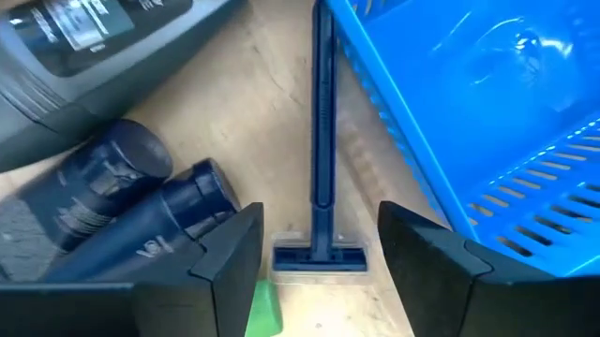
Turn the photo upside down with a half-turn. Is the slim dark blue razor at pixel (322,178) then to the right or left of the dark blue little bottle at pixel (141,211)? Left
If the slim dark blue razor at pixel (322,178) and the dark blue little bottle at pixel (141,211) swapped places, which way would the slim dark blue razor at pixel (322,178) have to move across the image, right or left? Left
